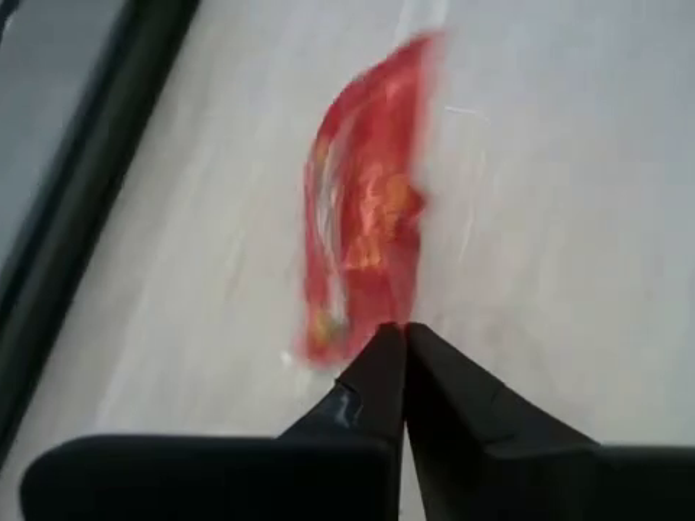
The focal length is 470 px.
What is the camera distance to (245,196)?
6.93 inches

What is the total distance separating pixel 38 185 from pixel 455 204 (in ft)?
0.51

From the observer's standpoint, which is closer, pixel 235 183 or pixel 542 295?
pixel 542 295

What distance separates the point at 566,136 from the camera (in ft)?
0.55

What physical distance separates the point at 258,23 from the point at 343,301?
12.5cm

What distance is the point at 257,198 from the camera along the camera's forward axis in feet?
0.57

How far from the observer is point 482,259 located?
0.522 ft

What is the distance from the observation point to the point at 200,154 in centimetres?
18.3

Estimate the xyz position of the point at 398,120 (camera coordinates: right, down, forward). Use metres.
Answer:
(0.019, -0.052, 0.174)

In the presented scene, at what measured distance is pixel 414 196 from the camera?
16.6cm

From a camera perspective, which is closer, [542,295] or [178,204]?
[542,295]

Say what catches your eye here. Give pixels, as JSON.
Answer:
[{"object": "red candy", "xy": [362, 217]}]

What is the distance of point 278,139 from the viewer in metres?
0.18

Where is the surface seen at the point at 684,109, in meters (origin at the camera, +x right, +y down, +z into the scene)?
(0.118, -0.053, 0.164)

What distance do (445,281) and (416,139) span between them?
0.177 ft

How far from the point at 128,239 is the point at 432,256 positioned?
0.375 feet

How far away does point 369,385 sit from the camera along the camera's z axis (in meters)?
0.07
